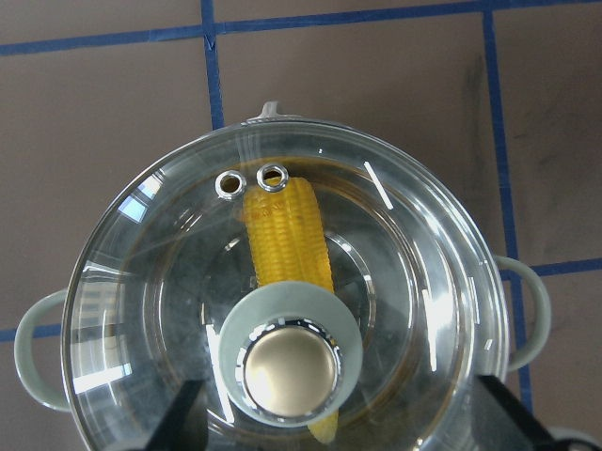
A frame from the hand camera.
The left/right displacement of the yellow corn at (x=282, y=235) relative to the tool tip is 0.026 meters to the left.
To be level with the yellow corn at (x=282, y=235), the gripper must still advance 0.119 meters.
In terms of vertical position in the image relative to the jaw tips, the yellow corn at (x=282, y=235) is further up.
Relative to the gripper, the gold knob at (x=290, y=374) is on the left.
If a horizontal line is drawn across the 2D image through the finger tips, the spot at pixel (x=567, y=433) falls below it.
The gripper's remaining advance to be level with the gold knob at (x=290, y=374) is 0.017 meters.
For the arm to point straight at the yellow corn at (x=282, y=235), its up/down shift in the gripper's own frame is 0.042 meters up.
